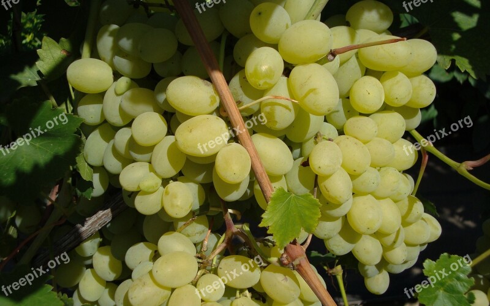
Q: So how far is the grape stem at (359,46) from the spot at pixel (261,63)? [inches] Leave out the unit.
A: 2.2
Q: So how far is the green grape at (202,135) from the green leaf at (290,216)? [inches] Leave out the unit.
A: 2.4
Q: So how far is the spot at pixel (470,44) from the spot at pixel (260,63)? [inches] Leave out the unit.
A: 6.3
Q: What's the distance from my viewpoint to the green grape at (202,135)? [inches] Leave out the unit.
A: 12.6
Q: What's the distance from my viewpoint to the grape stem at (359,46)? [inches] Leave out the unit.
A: 13.1
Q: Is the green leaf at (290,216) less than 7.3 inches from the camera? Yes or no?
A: No.
